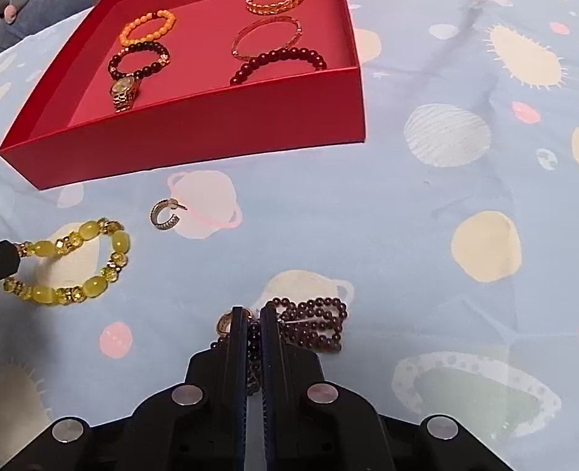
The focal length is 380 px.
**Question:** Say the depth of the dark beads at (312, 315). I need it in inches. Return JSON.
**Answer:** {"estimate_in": 6.2}

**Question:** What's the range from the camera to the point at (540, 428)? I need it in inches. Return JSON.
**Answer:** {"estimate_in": 4.5}

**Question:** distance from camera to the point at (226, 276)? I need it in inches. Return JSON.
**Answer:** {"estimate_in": 7.0}

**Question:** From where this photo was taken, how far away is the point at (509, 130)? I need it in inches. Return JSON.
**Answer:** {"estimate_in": 7.2}

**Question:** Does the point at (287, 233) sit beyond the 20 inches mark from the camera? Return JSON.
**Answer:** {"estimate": false}

